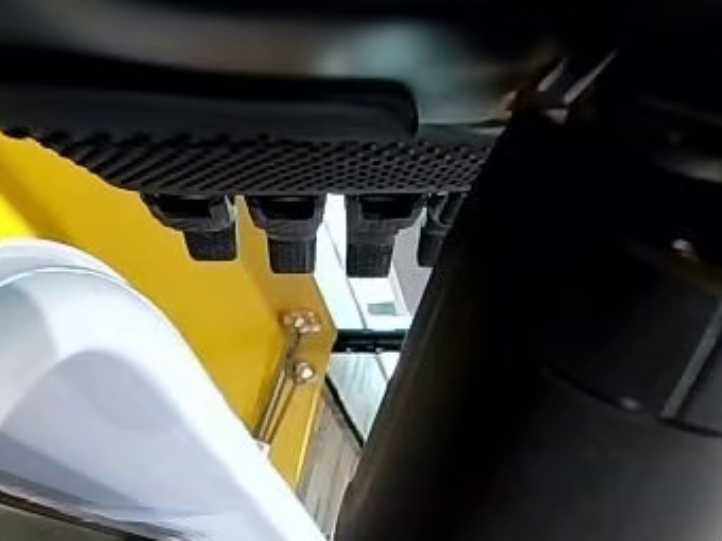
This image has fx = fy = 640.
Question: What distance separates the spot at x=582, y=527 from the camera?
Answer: 6.1 cm

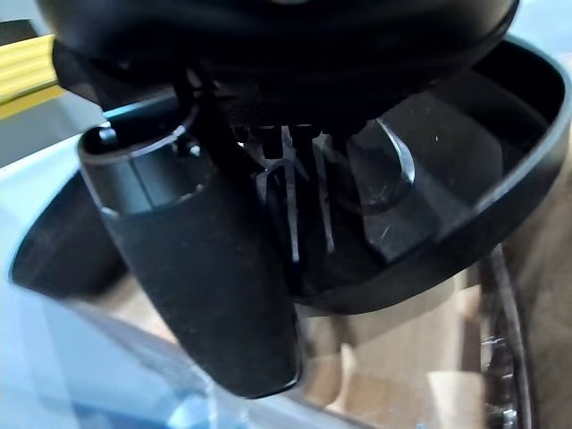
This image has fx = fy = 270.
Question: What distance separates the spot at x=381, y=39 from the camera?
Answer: 4.4 cm

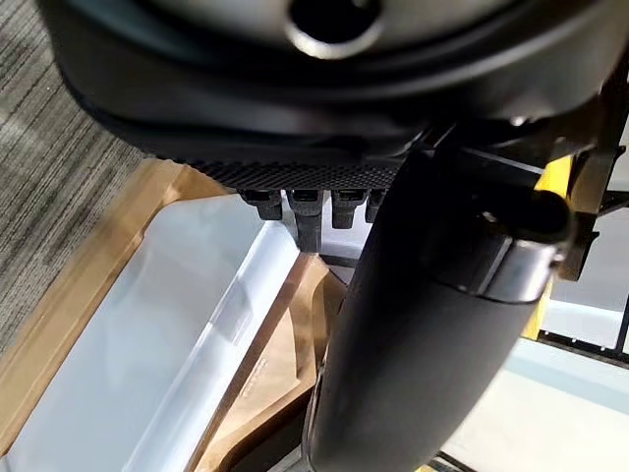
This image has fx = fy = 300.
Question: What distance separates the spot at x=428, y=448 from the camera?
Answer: 8.2 cm

